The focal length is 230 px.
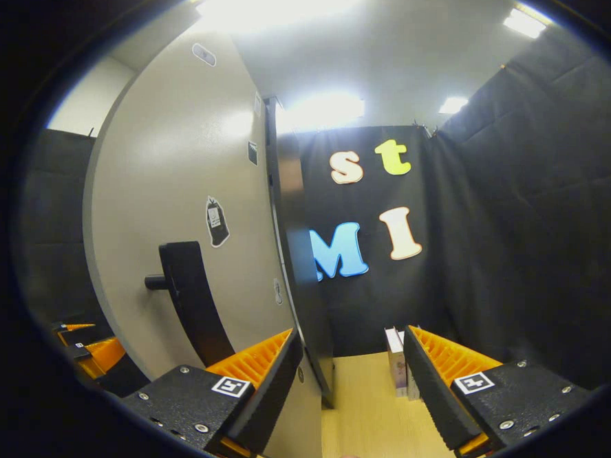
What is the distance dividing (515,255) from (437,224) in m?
0.46

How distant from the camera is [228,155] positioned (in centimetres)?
24.8

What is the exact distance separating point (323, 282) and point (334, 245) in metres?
0.21

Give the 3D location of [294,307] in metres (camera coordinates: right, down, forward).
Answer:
(-0.025, 0.167, 0.395)

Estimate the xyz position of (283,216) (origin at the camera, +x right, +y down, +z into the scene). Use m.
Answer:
(-0.041, -0.027, 0.409)

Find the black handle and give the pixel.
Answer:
(192, 302)

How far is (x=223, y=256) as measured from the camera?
8.28 inches

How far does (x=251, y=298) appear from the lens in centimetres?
24.9

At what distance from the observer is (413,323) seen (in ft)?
2.72

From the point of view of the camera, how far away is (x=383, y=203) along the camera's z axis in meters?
1.07

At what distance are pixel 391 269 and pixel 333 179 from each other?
0.64 meters

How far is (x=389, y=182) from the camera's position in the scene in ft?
3.65

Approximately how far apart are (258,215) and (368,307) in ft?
2.56

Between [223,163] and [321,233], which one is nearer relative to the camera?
[223,163]

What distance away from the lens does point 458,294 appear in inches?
30.17

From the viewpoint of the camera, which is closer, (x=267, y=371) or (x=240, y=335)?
(x=267, y=371)

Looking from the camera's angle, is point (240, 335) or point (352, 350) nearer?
point (240, 335)

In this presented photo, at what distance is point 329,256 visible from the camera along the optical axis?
1.00 metres

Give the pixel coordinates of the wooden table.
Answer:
[362,419]
